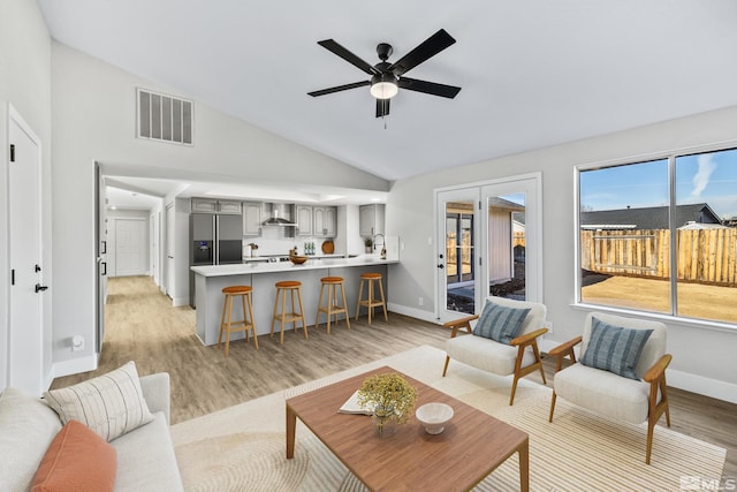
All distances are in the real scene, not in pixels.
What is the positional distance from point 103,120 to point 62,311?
6.68 feet

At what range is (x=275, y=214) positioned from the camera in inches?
314

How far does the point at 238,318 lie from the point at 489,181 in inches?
151

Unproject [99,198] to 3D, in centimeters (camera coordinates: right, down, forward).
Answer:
(-309, -54, 391)

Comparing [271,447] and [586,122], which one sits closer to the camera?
[271,447]

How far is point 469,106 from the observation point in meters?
3.41

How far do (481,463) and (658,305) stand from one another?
2957 millimetres

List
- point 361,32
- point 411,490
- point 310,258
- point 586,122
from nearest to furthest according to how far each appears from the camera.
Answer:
point 411,490 → point 361,32 → point 586,122 → point 310,258

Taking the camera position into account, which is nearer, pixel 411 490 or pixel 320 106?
pixel 411 490

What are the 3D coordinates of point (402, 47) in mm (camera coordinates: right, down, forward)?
(274, -1596, 2740)

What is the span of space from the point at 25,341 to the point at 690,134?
557 centimetres

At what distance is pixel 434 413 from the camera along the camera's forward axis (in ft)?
5.95

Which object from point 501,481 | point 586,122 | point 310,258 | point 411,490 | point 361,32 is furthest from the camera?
point 310,258

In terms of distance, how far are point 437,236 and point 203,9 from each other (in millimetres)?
3933

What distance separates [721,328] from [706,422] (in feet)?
2.77

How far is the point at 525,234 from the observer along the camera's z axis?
4195mm

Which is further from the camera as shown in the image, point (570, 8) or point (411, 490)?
point (570, 8)

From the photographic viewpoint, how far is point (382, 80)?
92.4 inches

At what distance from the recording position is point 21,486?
40.7 inches

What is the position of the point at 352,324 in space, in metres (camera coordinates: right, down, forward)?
(-0.24, 1.23, 5.36)

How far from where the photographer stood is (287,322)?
15.5ft

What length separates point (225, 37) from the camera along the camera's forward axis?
9.77 ft

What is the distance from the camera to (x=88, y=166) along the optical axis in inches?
140
